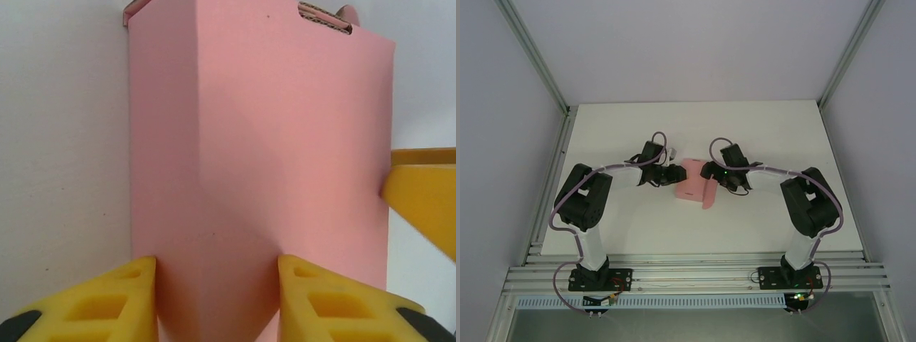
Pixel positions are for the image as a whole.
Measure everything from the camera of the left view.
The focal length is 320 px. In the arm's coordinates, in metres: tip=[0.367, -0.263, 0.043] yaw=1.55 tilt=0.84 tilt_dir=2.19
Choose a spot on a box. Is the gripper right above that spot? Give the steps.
Box: at (258, 146)
Spot straight below the gripper: (221, 273)
Gap right in the picture ≈ 0.004 m
Gap up in the picture ≈ 0.036 m
Picture right, in the arm's axes = (cos(yaw), sin(yaw)) = (cos(1.55), sin(1.55)) = (0.021, 1.000)
Picture up, in the arm's axes = (-sin(yaw), cos(yaw)) = (-1.000, 0.021)
Move = gap right × picture right + gap up × picture up = 0.004 × (0.021, 1.000) + 0.036 × (-1.000, 0.021) = (-0.036, 0.005) m
New position = tip + move = (0.367, -0.263) + (-0.036, 0.005) = (0.331, -0.258) m
Length of the move = √((-0.036)² + 0.005²) = 0.036 m
Lined up (within 0.02 m)? 0.036 ≥ 0.02, so no
